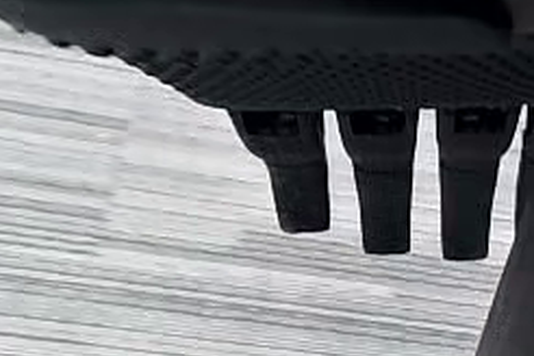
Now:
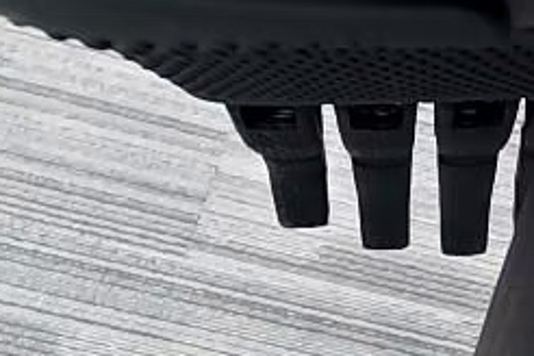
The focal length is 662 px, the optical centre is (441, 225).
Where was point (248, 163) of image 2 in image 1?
[159, 152]
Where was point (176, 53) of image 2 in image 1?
on the gripper
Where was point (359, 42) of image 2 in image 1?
on the gripper
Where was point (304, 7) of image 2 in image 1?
on the gripper
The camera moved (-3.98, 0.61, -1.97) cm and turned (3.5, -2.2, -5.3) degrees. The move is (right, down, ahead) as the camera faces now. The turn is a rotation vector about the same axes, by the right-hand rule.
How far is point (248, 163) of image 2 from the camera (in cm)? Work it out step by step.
In image 1: (159, 152)
Lens distortion: small
Without the rotation = (159, 152) rotated by (-3.5, 2.2, 5.3) degrees = (196, 169)
Disparity in x = 196 - 248 = -52 px
Pixels from centre = 196 - 441 = -245 px
Depth = (focal length * move right - pixels from centre * move ahead) / disparity = (662 * (-3.98) - (-245) * (-1.97)) / (-52) = (-2634.76 - 482.65) / (-52) = -3117.41 / (-52) = 60.0 cm
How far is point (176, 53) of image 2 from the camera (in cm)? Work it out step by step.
In image 1: it moves with the camera, so can't triangulate
Depth by eye ≈ 7.6 cm
